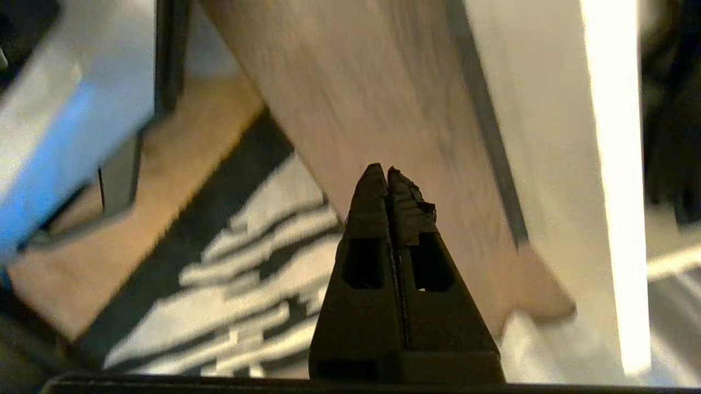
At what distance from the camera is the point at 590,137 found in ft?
0.516

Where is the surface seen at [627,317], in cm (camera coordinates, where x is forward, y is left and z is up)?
(21.0, -16.7, -7.2)

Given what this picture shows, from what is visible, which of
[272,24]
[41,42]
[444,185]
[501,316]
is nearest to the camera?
[41,42]

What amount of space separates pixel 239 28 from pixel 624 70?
488 millimetres

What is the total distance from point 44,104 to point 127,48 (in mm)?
98

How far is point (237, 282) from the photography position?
2.375ft

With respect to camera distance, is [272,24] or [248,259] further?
[248,259]

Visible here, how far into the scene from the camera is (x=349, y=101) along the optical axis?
1.828 feet

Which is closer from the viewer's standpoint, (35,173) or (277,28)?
(35,173)

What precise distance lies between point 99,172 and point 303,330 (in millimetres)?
569

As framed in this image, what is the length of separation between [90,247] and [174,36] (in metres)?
0.554

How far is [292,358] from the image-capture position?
853 mm

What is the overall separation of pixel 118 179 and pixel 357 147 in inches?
13.80

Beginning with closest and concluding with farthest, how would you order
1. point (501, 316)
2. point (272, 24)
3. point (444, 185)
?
point (272, 24) < point (444, 185) < point (501, 316)

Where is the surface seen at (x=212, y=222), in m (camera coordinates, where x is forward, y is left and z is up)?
(0.650, 0.257, -0.045)

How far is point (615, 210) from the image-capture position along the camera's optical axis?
0.553ft

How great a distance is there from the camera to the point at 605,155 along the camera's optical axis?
0.154 m

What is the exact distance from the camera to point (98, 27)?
0.277 meters

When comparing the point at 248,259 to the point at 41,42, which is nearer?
the point at 41,42

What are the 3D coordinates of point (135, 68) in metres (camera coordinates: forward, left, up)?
(0.296, 0.183, 0.110)

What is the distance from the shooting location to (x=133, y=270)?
69.6cm

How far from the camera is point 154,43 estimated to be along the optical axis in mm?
285

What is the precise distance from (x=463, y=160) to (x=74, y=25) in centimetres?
54.5
